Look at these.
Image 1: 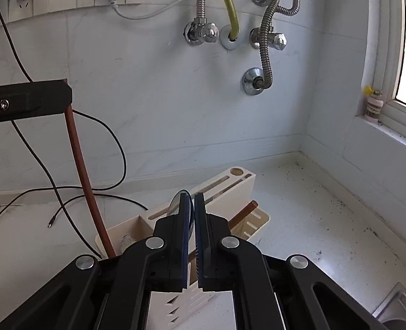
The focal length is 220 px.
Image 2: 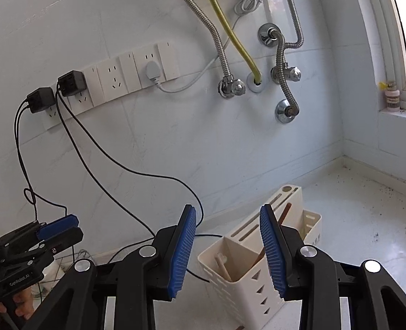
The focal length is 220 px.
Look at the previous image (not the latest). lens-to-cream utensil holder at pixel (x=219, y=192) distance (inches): 10.5
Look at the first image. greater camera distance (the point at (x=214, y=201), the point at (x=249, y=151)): point at (x=249, y=151)
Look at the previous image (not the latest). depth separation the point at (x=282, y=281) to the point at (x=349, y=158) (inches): 16.3
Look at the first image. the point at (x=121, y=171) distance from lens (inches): 18.8
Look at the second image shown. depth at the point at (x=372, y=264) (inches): 2.3
